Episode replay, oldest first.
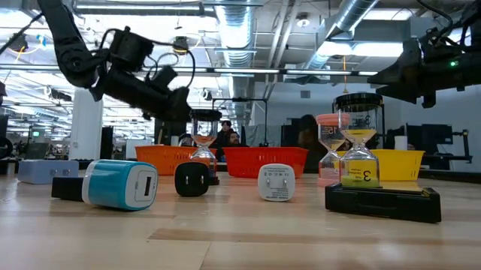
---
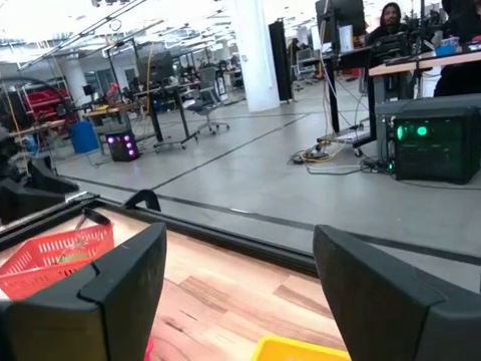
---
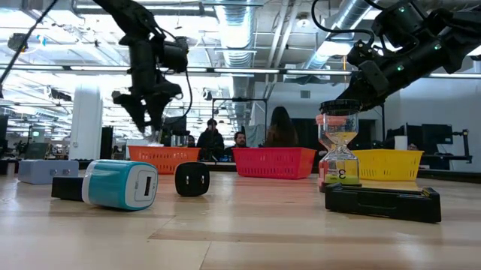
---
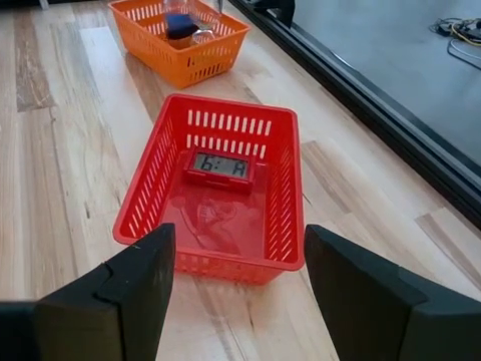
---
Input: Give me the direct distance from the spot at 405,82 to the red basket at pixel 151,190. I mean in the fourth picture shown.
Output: Looks like 251 centimetres.
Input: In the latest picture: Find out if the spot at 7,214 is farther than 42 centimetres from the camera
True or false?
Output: false
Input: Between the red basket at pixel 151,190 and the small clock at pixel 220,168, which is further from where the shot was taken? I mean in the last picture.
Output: The small clock, I'd say.
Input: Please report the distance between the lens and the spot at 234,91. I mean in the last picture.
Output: That's 40 centimetres.
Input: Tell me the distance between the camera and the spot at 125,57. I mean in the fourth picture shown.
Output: About 42 centimetres from the camera.
